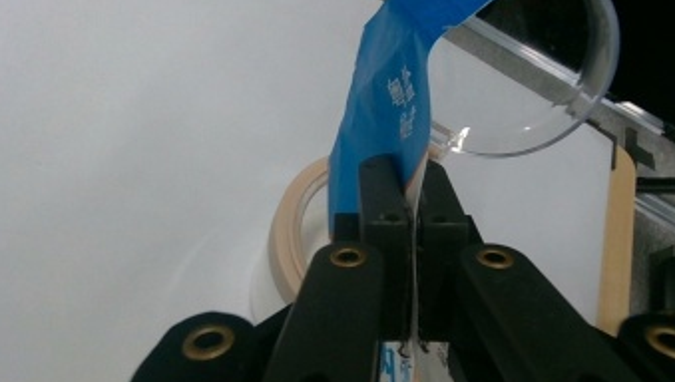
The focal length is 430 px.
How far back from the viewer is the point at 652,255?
3.958 feet

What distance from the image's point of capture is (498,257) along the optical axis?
77 millimetres

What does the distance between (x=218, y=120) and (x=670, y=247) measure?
57.93 inches

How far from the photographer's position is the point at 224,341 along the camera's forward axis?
2.44 inches

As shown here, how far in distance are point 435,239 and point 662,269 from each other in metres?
0.426

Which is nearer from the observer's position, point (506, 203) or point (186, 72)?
point (186, 72)

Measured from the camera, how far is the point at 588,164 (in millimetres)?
363

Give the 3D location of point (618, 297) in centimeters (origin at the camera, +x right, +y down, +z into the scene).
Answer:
(21.4, 8.1, 31.1)

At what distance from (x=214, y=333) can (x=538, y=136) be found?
0.142m

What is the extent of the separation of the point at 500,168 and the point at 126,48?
27.5 centimetres

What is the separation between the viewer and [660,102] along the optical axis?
1.294m

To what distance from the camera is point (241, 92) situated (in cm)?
29.5

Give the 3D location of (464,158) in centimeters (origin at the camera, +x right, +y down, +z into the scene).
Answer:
(9.8, -2.5, 32.4)

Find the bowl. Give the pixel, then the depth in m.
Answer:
[289,225], 0.159 m

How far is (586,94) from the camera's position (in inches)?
5.75

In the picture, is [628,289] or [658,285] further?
[658,285]

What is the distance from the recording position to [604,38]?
133 millimetres

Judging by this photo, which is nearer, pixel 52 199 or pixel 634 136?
pixel 52 199
